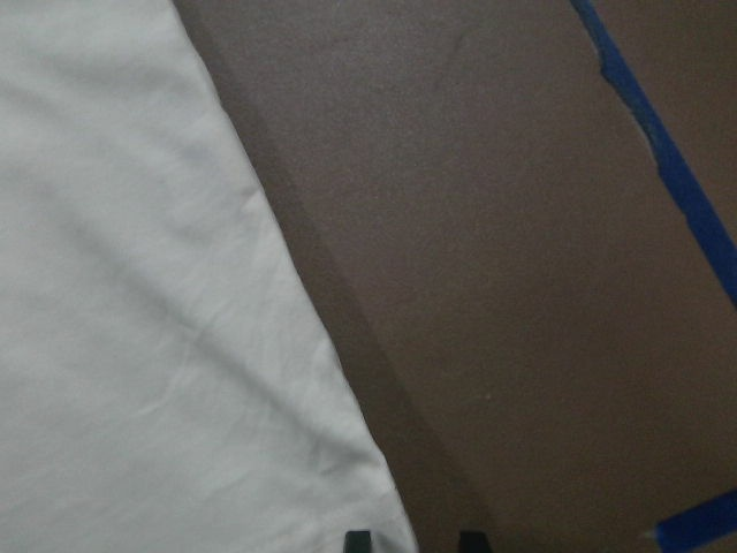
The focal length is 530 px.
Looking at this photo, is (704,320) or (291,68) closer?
(704,320)

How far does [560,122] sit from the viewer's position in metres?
0.19

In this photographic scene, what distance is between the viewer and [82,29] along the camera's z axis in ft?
0.67

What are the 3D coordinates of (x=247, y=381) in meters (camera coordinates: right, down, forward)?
(-0.039, 0.034, 0.170)

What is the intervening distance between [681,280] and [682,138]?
1.98 inches

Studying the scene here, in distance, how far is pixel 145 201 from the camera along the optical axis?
0.19 meters

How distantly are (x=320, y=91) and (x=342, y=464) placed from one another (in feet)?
0.42

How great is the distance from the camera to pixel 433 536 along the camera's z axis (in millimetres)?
159

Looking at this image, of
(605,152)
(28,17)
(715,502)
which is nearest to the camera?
(715,502)

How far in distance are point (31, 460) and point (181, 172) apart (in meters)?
0.11

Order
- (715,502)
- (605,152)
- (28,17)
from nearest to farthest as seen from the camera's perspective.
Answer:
(715,502) → (605,152) → (28,17)

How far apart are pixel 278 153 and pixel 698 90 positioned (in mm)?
150

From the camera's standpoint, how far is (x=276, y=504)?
0.16m

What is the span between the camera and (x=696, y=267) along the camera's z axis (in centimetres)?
17.2

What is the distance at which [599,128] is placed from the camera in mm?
185

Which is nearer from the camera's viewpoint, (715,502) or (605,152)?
(715,502)

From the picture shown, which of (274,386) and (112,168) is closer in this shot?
(274,386)

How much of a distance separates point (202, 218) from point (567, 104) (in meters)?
0.13

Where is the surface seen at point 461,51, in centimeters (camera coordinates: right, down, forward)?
(3.3, -8.2, 19.5)

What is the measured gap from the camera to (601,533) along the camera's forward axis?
0.16 m

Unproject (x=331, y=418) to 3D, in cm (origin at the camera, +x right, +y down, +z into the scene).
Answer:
(-1.2, 4.5, 16.5)

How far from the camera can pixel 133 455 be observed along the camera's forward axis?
0.17 m

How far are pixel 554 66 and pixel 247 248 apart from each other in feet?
0.42
